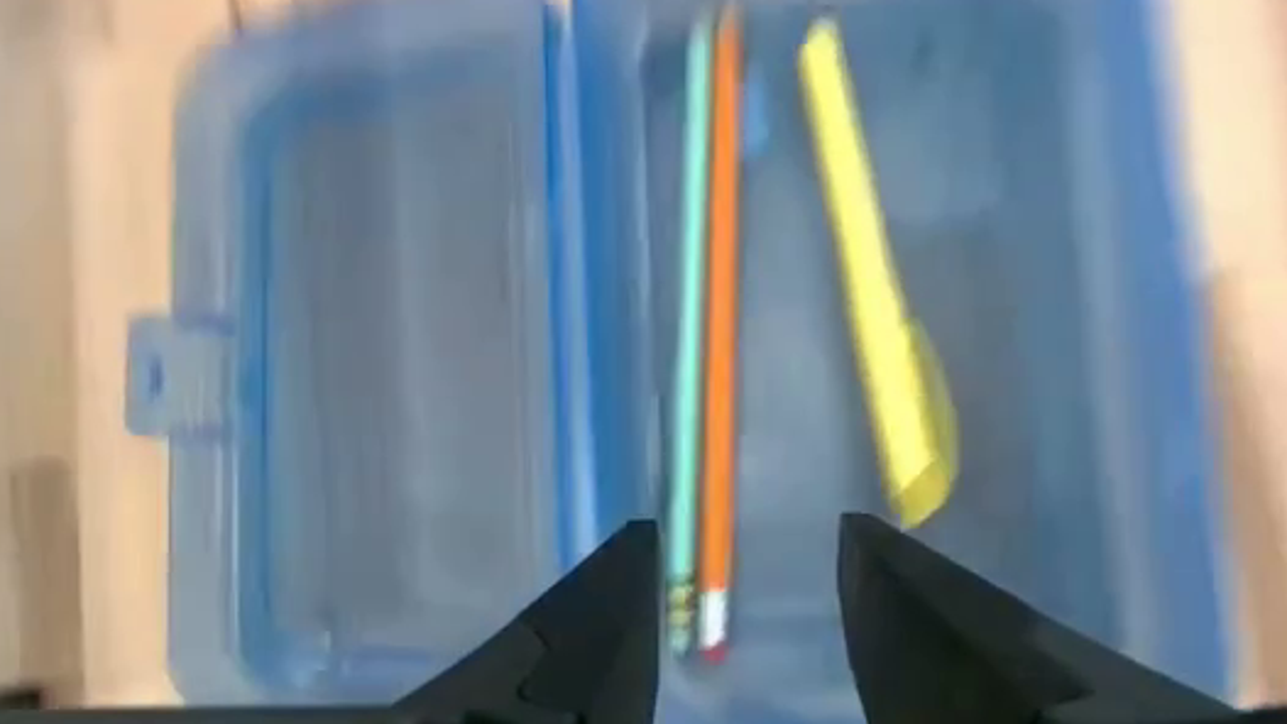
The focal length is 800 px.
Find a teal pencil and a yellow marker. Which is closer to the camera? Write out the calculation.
Teal pencil: at (700, 47), depth ≈ 23.5 cm
Yellow marker: at (913, 429), depth ≈ 20.5 cm
Depths: 20.5 < 23.5
Closer to the camera: yellow marker
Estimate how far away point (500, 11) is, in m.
0.23
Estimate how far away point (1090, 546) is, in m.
0.20
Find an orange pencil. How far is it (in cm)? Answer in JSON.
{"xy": [718, 529], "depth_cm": 22.2}
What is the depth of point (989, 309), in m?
0.22
